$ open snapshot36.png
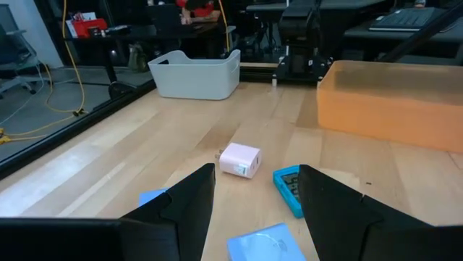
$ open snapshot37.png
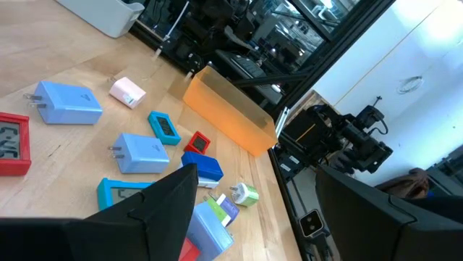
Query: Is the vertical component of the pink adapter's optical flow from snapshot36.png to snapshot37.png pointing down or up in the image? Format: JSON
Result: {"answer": "up"}
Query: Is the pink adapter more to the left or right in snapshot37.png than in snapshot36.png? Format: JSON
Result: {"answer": "left"}
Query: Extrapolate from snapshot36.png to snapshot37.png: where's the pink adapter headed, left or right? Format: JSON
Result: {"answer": "left"}
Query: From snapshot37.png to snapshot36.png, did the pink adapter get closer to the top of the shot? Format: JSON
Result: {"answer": "no"}
